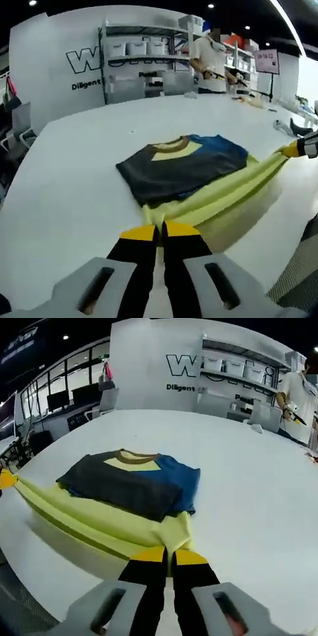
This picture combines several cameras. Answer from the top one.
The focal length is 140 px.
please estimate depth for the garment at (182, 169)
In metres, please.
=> About 0.33 m.
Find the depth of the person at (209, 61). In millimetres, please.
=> Maybe 1241 mm.
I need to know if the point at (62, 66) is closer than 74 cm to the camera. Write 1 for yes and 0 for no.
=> 0
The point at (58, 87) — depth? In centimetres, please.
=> That's 181 cm.
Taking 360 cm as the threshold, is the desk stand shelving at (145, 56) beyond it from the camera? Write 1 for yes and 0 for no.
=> 0
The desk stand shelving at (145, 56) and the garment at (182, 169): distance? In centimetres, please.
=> It's about 215 cm.
